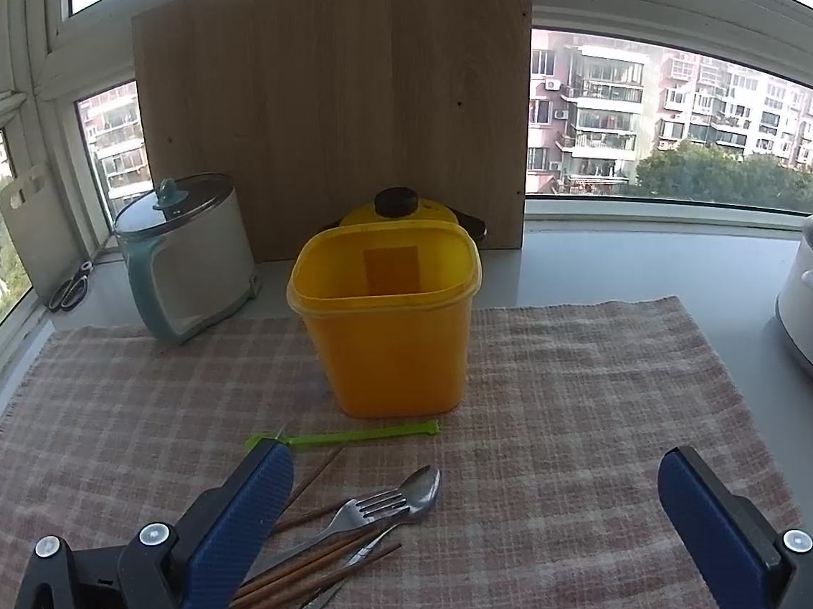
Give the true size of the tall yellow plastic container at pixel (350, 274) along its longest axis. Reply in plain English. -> Around 17.3 cm long.
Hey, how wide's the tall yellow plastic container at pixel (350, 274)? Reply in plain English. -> About 12.2 cm across.
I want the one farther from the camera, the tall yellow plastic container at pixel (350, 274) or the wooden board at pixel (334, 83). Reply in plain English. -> The wooden board is more distant.
